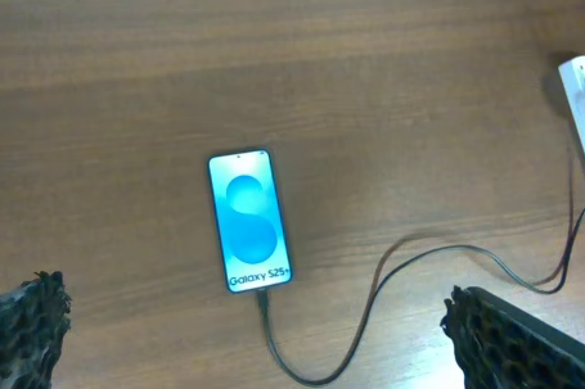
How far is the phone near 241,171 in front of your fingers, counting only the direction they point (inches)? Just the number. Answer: 14.5
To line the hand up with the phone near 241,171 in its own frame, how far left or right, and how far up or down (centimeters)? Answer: left: 2.9 and down: 16.0
